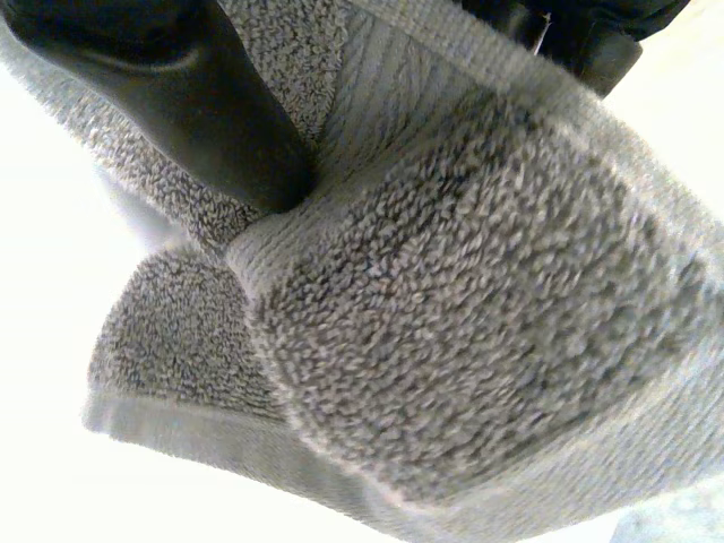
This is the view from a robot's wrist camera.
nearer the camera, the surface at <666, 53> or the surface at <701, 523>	The surface at <666, 53>
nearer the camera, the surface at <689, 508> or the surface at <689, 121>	The surface at <689, 121>
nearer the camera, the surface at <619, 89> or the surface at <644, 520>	The surface at <619, 89>
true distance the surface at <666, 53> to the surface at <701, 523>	25.0 inches
